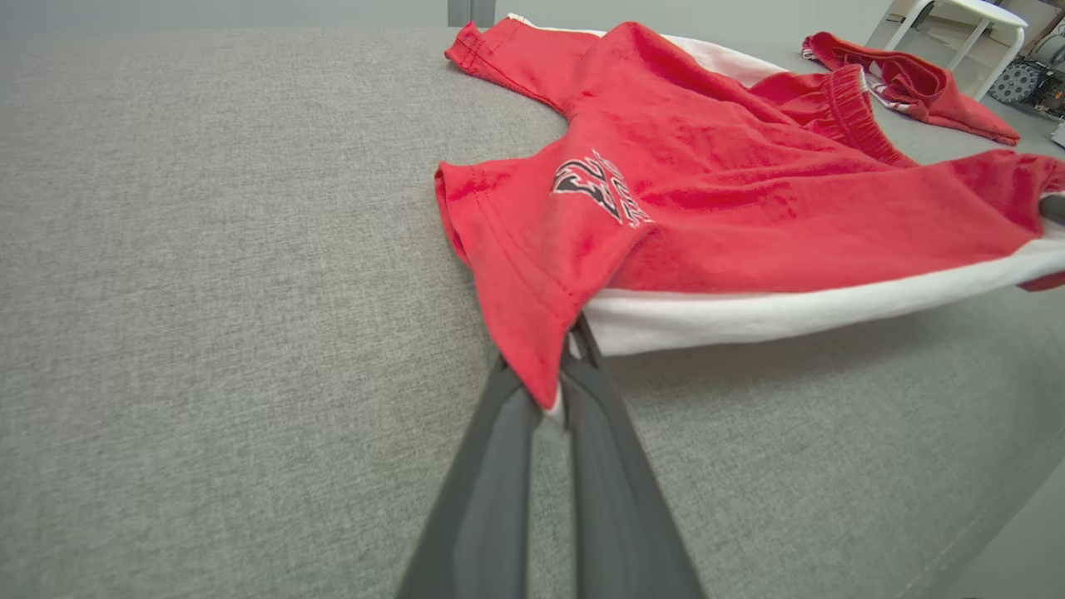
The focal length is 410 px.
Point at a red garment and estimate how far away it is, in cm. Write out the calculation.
Pixel: (918, 92)
Opposite edges: (902, 112), (924, 61)
Apparent span = √((924 − 902)² + (112 − 61)²) = 56 px
Real span ≈ 5.2 cm
Depth = focal length × real span / apparent span = 410 × 5.2 / 56 = 38.1 cm
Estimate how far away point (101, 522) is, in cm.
9.9
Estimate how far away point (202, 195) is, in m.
0.166
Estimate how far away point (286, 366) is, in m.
0.130
